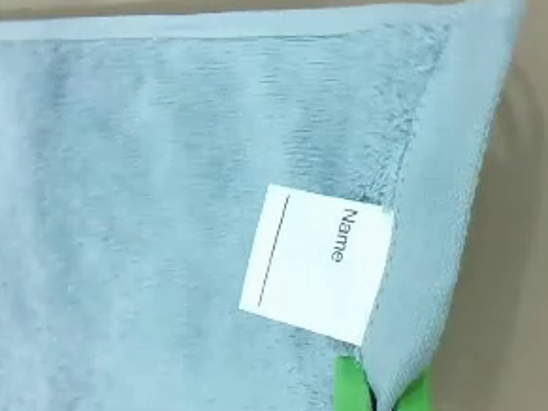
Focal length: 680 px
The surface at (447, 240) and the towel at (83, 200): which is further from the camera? The towel at (83, 200)
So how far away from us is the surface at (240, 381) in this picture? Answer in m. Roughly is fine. Approx. 0.21 m
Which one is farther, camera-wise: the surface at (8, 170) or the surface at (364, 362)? The surface at (8, 170)
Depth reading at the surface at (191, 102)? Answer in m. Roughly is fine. Approx. 0.21 m
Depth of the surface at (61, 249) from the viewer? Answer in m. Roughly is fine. Approx. 0.23 m
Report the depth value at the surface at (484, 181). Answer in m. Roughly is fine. Approx. 0.22 m
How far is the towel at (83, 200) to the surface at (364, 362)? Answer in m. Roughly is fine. Approx. 0.12 m
